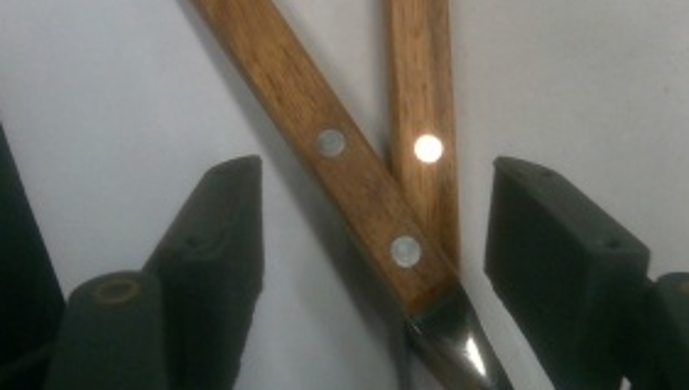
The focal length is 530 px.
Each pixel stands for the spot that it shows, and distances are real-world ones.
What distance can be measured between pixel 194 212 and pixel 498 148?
8.1 cm

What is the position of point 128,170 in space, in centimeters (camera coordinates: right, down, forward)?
(-5.2, -0.6, 12.6)

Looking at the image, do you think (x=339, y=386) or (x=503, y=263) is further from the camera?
(x=339, y=386)

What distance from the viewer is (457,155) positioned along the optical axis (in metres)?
0.13

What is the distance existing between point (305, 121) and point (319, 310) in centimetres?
4.4

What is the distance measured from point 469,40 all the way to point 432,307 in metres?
0.07

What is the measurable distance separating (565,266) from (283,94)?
0.07m

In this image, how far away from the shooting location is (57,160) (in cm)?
12.5

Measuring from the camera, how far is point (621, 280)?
7.0 centimetres

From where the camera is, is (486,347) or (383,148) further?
(383,148)

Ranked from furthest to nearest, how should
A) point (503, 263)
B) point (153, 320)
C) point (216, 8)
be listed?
point (216, 8), point (503, 263), point (153, 320)

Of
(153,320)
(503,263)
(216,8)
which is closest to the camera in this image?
(153,320)

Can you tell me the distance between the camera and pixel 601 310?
0.07m

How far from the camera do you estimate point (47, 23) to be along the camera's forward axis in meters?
0.13

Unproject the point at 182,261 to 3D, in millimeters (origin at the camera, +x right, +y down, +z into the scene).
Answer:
(-21, 9, 70)

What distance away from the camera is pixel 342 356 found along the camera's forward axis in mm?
125

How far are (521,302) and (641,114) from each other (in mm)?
72

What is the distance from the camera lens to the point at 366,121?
13.1cm

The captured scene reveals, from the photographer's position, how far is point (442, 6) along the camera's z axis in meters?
0.12

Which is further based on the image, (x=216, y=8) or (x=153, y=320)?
(x=216, y=8)

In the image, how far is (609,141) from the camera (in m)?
0.14

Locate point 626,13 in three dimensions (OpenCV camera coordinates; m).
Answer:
(0.074, -0.048, 0.139)

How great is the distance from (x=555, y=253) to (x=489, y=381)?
42 millimetres
